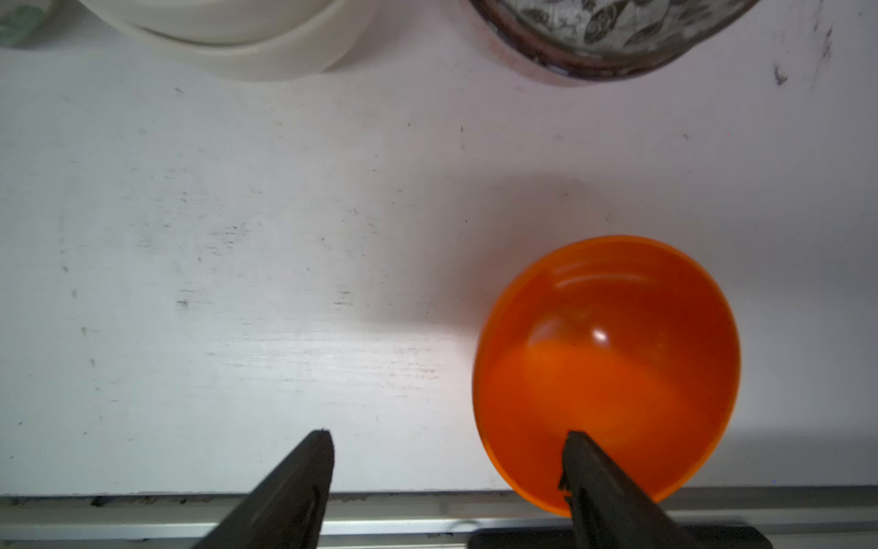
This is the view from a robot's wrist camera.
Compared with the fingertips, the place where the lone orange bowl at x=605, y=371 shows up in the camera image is higher.
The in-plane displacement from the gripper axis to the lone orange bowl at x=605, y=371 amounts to 0.086 meters right and 0.030 meters down.
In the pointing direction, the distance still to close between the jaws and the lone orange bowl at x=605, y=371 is 0.063 meters.
